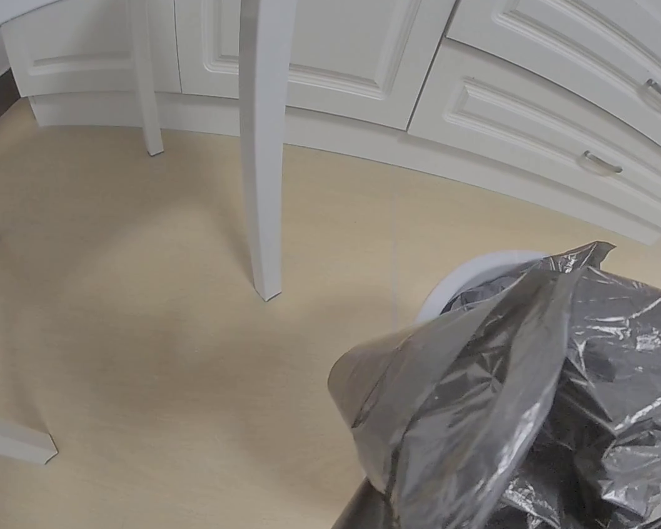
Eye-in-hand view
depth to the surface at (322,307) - 42.2cm
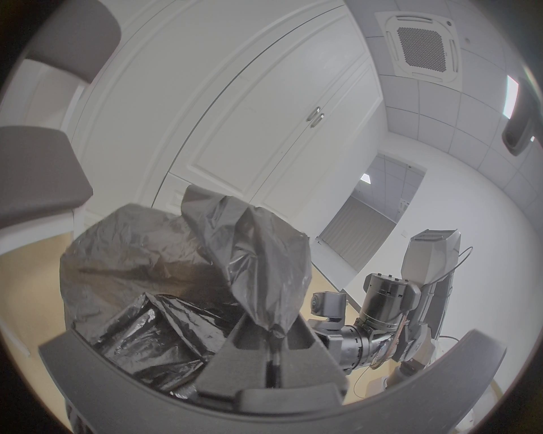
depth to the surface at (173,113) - 36.5cm
